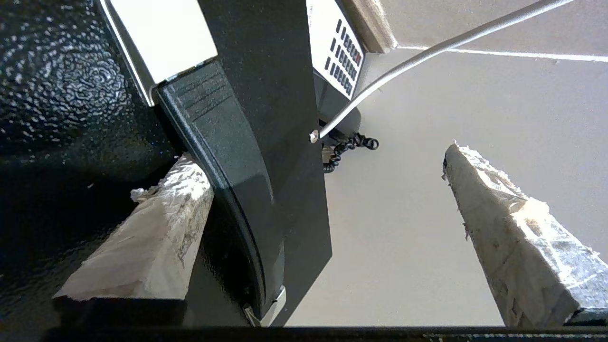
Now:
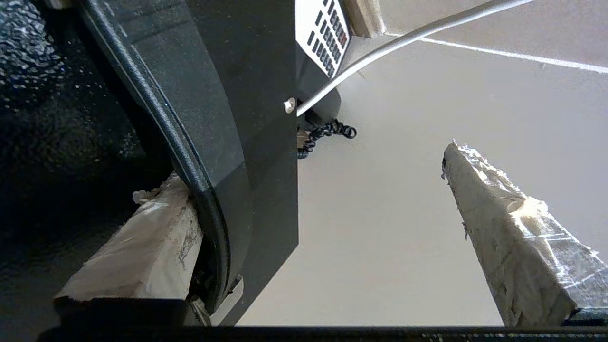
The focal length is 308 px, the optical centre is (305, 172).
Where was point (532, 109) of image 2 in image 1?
[549, 105]
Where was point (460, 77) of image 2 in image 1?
[474, 82]
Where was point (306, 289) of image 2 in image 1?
[345, 296]
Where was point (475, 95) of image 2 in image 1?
[491, 98]
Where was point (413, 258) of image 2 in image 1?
[446, 259]
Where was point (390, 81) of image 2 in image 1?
[407, 93]
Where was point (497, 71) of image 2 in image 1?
[510, 73]
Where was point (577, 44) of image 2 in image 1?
[587, 39]
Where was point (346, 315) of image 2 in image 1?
[385, 318]
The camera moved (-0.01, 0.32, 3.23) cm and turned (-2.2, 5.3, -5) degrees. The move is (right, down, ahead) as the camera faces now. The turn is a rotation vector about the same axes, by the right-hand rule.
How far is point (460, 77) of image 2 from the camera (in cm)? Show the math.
Match in image 1: (474, 82)
Lens distortion: small
Without the rotation = (474, 82) rotated by (2.2, -5.3, 5) degrees = (448, 87)
Parallax in x = 448 − 460 = -12 px
Pixels from centre = 448 − 305 = 143 px
Depth = (focal length × move right − pixels from centre × move ahead) / parallax = (308 × (-0.01) − 143 × 3.23) / (-12) = (-3.08 − 461.89) / (-12) = -464.97 / (-12) = 38.7 cm
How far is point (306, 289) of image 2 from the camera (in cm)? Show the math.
Match in image 1: (345, 296)
Lens distortion: small
Without the rotation = (345, 296) rotated by (2.2, -5.3, 5) degrees = (306, 283)
Parallax in y = 283 − 289 = -6 px, too small to triangulate
Depth ≈ 43.7 cm
